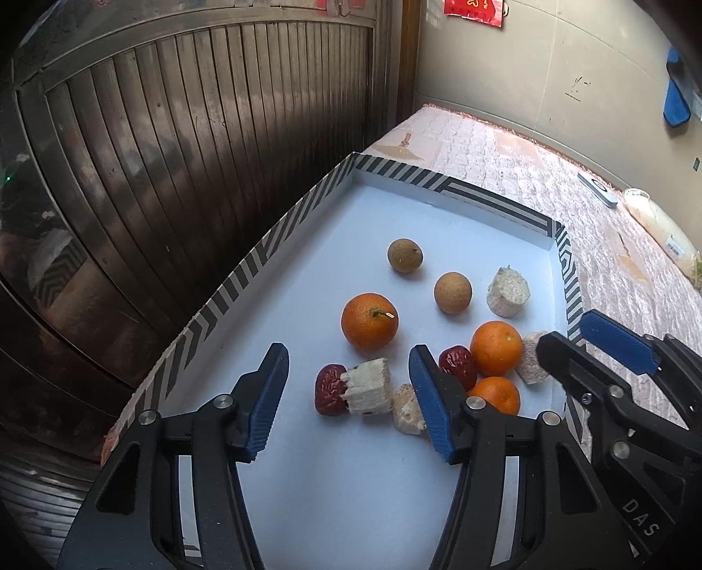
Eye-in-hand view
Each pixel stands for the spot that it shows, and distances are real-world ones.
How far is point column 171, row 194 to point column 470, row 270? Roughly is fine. 286 mm
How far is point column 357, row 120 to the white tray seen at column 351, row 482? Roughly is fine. 629 mm
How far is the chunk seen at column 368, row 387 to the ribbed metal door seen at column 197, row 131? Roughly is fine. 279 mm
